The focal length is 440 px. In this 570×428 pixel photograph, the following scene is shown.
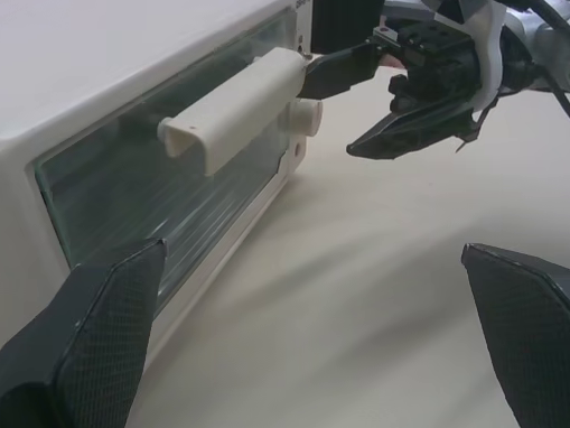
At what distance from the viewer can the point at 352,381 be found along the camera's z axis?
260 mm

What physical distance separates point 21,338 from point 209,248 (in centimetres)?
23.3

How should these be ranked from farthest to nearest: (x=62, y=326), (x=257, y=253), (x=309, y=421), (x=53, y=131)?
(x=257, y=253)
(x=309, y=421)
(x=53, y=131)
(x=62, y=326)

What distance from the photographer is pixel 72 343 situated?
60mm

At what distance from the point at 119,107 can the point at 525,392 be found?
162mm

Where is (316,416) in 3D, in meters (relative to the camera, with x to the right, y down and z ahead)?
(0.018, 0.114, 0.244)

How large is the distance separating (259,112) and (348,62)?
10.3cm

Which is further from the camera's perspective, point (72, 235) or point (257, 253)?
point (257, 253)

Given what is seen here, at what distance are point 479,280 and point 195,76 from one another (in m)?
0.168

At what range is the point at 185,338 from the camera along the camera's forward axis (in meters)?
0.282

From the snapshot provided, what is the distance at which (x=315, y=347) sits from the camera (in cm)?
28.0

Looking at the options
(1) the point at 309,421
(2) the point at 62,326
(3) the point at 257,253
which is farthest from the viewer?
(3) the point at 257,253

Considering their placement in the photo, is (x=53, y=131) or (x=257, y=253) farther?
(x=257, y=253)

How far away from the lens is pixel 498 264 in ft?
0.288

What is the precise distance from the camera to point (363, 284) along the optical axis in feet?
1.059

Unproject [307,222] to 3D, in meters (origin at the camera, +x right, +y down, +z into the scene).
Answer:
(0.019, 0.007, 0.380)

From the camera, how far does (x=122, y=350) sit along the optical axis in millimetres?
74

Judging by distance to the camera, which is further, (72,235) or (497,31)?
(497,31)

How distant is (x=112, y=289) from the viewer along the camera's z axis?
0.071m

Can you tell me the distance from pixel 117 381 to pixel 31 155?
106 mm

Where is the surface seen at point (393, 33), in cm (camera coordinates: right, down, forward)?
(7.2, -11.9, 29.4)

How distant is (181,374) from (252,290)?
79mm

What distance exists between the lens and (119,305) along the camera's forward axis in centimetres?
7.3
